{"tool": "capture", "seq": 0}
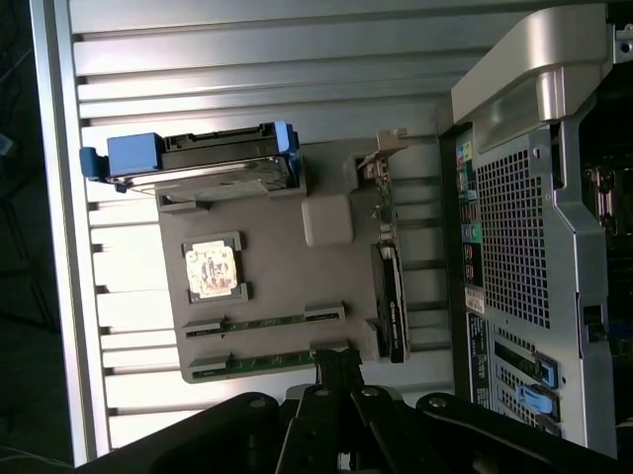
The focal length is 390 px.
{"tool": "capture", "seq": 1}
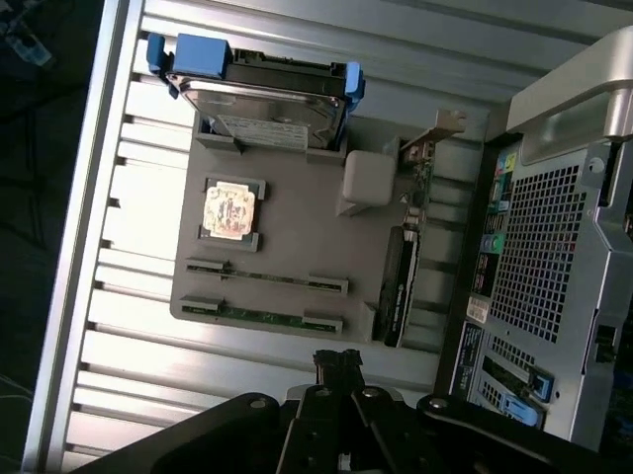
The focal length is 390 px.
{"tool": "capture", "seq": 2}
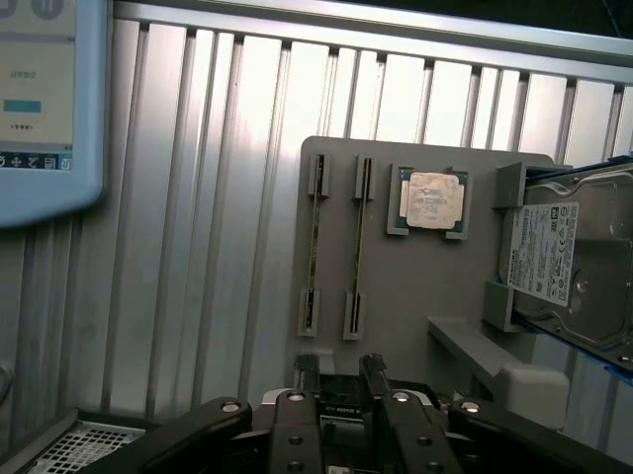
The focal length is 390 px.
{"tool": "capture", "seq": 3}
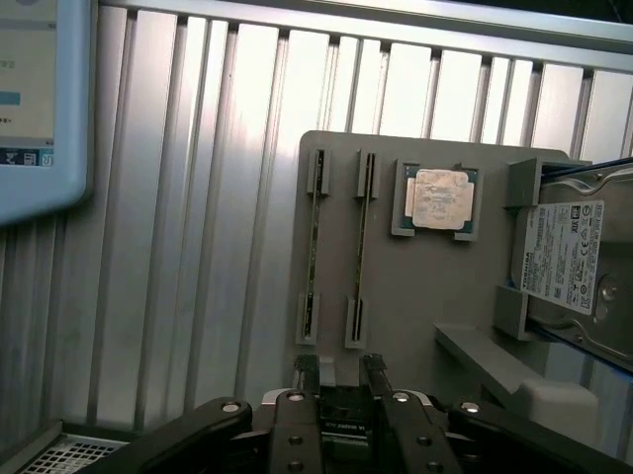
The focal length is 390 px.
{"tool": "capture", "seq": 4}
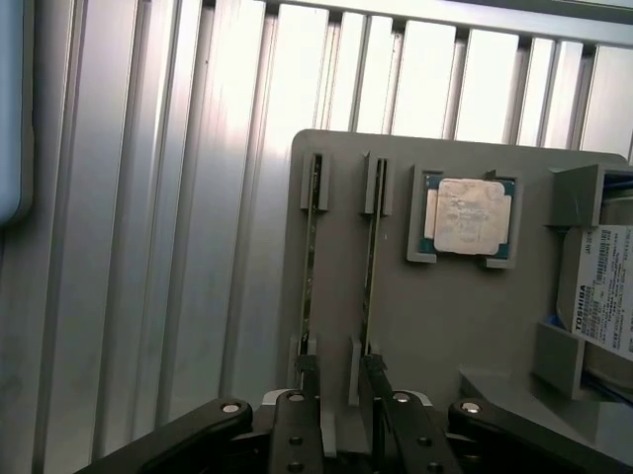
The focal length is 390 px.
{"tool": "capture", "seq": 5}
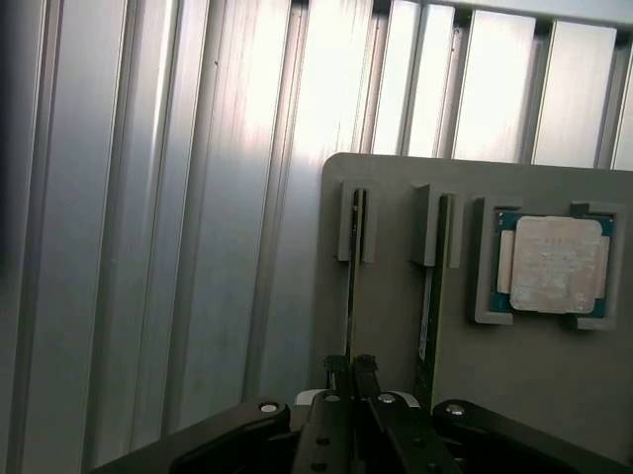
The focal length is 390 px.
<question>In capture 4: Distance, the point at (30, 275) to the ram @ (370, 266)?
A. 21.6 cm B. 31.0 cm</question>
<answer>A</answer>
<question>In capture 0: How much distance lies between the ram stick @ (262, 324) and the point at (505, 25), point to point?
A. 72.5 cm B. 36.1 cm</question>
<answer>B</answer>
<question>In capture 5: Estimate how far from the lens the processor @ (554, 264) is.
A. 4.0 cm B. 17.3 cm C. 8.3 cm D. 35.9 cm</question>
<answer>B</answer>
